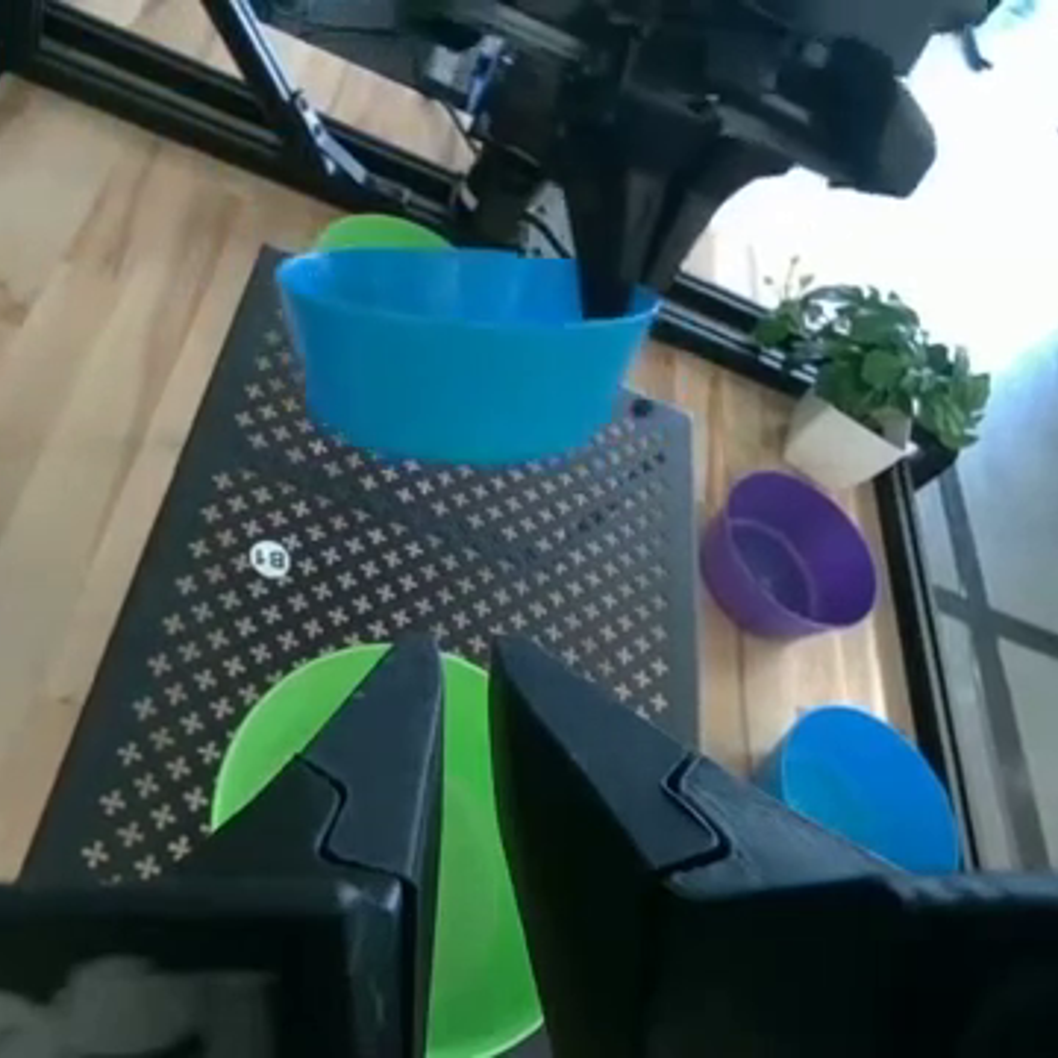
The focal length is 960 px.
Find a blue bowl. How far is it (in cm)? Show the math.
Position in the image: (462, 368)
Edge pixels: (301, 357), (633, 357)
Span in the image = 633 - 301 = 332 px
Physical span ≈ 9.5 cm
Distance = focal length · physical span / span in the image = 960 · 9.5 / 332 = 27.5 cm
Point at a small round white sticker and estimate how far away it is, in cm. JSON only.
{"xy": [265, 553], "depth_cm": 35.7}
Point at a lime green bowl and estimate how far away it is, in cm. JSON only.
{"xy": [489, 1012], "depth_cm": 27.9}
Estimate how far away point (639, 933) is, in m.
0.06
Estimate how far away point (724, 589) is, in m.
0.62
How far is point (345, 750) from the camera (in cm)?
7.6
